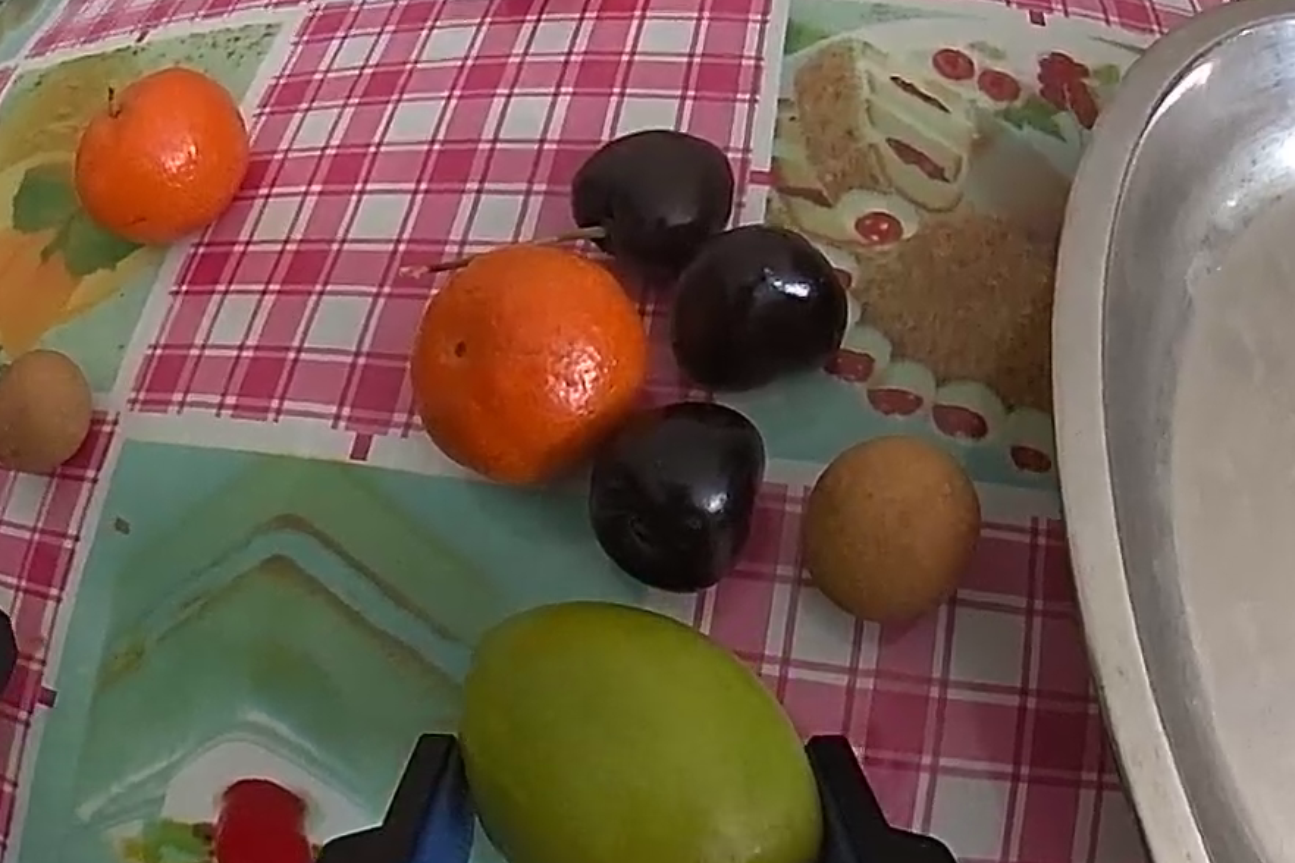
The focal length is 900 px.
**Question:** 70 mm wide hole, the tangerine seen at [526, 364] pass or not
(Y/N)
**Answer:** Y

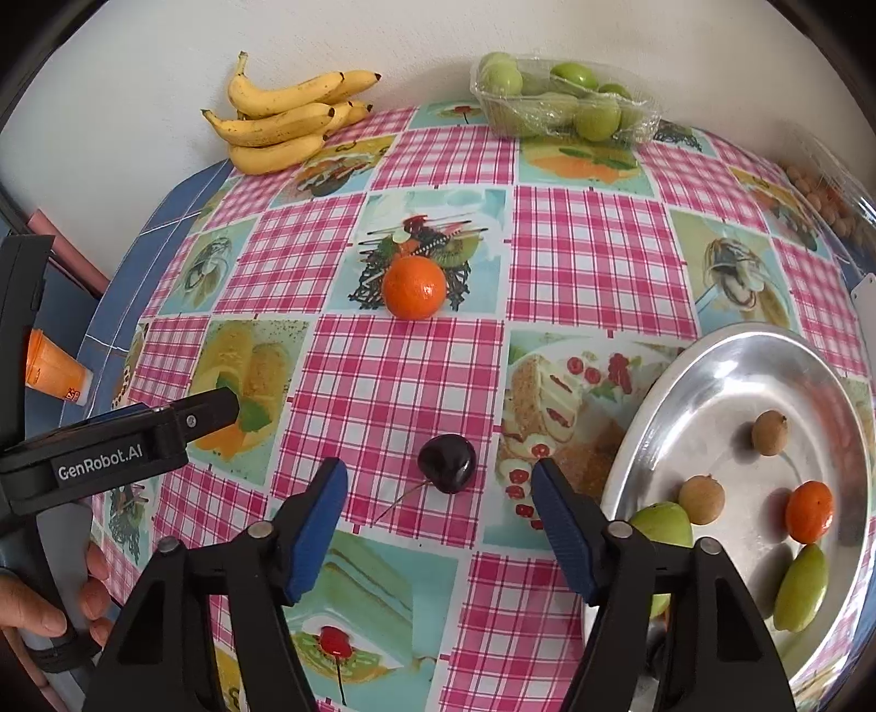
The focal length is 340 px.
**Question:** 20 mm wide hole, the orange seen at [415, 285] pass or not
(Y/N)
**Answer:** N

